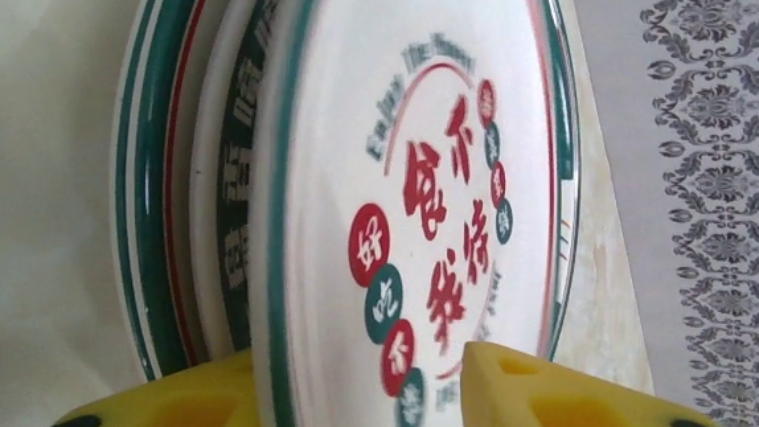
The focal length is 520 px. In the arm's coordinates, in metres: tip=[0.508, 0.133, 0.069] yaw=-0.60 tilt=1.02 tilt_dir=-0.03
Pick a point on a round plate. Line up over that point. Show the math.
Round plate: at (222, 146)
Where the gripper would land: (212, 322)
Offset right in the image ≈ -0.024 m
Offset up in the image ≈ 0.039 m
Image right, in the arm's axes = (cos(yaw), sin(yaw)) = (cos(-0.60), sin(-0.60)) = (0.825, -0.565)
Image up, in the arm's axes = (-sin(yaw), cos(yaw)) = (0.565, 0.825)
Move = offset right × image right + offset up × image up = -0.024 × (0.825, -0.565) + 0.039 × (0.565, 0.825) = (0.002, 0.046) m
New position = tip + move = (0.508, 0.133) + (0.002, 0.046) = (0.510, 0.179) m
Distance to move = √(0.002² + 0.046²) = 0.046 m
Lined up to begin with (within 0.02 m)? 0.046 ≥ 0.02, so no
